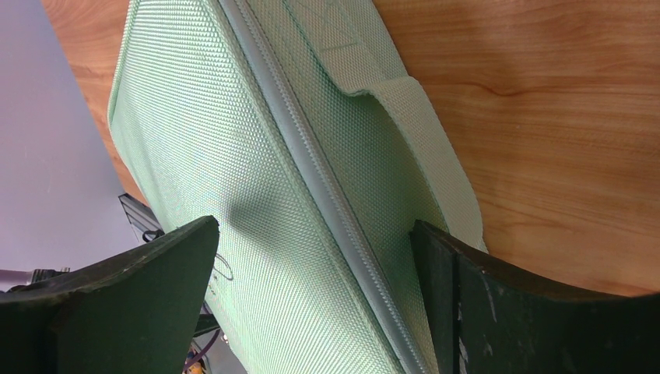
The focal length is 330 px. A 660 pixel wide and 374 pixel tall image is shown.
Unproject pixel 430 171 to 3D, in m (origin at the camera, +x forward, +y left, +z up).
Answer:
(0.127, -0.040, 0.005)

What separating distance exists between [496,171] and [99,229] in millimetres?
869

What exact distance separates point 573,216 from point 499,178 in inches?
1.38

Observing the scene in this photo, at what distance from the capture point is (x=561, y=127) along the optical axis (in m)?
0.141

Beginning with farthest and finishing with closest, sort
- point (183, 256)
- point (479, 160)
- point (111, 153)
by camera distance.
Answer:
point (111, 153) > point (479, 160) > point (183, 256)

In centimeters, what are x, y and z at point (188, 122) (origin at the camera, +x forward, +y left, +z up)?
(15.3, 6.3, 2.9)

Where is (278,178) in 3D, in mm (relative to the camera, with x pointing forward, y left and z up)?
(123, 18, 3)

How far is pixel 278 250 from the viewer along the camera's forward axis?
0.462 ft

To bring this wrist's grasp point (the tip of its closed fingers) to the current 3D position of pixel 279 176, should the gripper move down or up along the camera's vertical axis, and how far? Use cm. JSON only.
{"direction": "up", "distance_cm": 2.1}

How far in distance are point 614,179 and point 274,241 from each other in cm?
14.3

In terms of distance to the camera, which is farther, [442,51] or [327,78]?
[442,51]

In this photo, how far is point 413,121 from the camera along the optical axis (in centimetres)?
13.1

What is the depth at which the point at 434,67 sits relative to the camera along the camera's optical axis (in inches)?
6.55

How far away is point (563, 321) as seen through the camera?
5.2cm

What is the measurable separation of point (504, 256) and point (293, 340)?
0.122 metres

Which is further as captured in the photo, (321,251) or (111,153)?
(111,153)

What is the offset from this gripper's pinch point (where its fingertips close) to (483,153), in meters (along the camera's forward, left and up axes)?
(0.018, -0.085, 0.034)

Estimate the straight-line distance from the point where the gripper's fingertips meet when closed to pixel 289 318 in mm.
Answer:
46

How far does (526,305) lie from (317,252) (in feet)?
0.248

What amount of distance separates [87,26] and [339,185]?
0.542 meters

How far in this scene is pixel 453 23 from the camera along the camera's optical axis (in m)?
0.152

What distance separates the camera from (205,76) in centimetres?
13.0

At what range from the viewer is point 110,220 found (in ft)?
2.573

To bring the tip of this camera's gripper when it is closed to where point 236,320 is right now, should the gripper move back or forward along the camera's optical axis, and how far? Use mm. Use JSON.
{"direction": "forward", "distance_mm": 72}

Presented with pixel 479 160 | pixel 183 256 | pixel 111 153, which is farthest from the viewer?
pixel 111 153

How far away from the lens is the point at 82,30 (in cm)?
49.6
